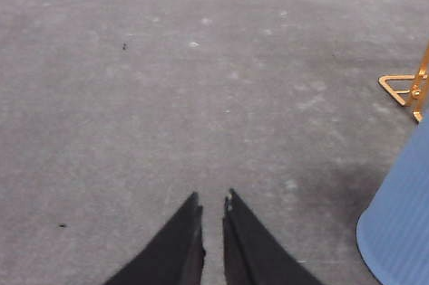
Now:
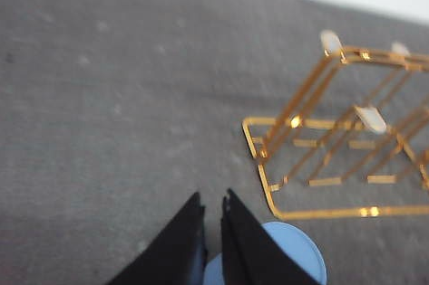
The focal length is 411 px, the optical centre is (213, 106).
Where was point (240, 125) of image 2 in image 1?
[376, 81]
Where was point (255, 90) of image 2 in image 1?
[382, 54]
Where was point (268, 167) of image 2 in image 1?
[425, 114]
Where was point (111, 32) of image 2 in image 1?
[215, 24]
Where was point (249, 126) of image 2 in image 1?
[388, 81]
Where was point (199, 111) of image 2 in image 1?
[324, 72]
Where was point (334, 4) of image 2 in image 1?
out of view
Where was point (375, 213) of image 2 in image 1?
out of view
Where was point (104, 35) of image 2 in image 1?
[210, 26]
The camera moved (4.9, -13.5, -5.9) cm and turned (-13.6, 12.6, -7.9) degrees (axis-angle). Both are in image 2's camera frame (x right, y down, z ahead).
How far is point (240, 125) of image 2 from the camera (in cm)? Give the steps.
Same point in image 1: (376, 81)
Lens distortion: small
Without the rotation = (376, 81) rotated by (13.6, -12.6, 7.9) degrees = (291, 1)
Parallax in y = 1 - 125 = -124 px
Pixels from centre = 1 - 106 = -105 px
Depth = (focal length * move down - pixels from centre * move ahead) / parallax = (411 * (-13.5) - (-105) * (-5.9)) / (-124) = (-5548.5 - 619.5) / (-124) = -6168 / (-124) = 49.7 cm
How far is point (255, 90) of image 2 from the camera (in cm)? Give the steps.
Same point in image 1: (382, 54)
Lens distortion: small
Without the rotation = (382, 54) rotated by (13.6, -12.6, 7.9) degrees = (301, -25)
Parallax in y = -25 - 90 = -115 px
Pixels from centre = -25 - 106 = -131 px
Depth = (focal length * move down - pixels from centre * move ahead) / parallax = (411 * (-13.5) - (-131) * (-5.9)) / (-115) = (-5548.5 - 772.9) / (-115) = -6321.4 / (-115) = 55.0 cm
